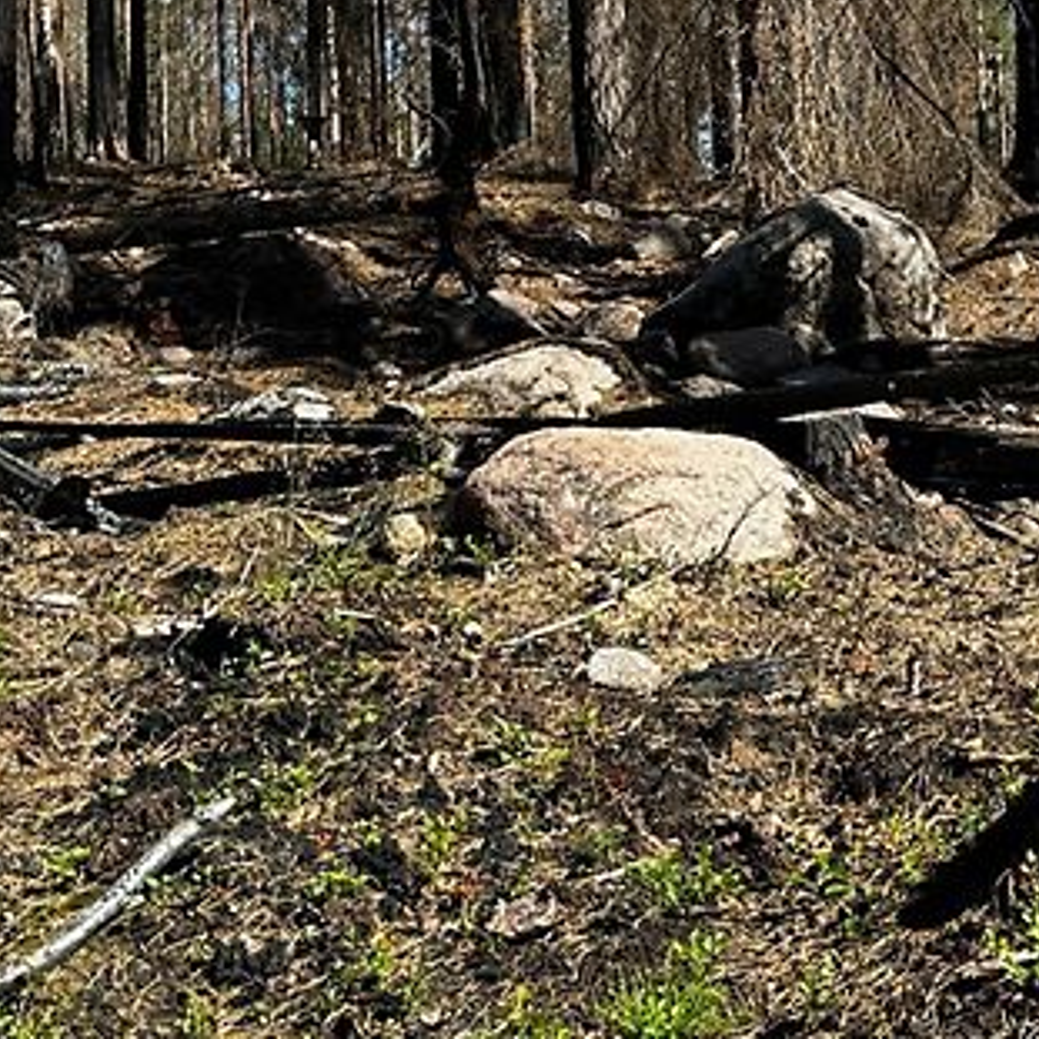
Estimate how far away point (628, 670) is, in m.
4.529
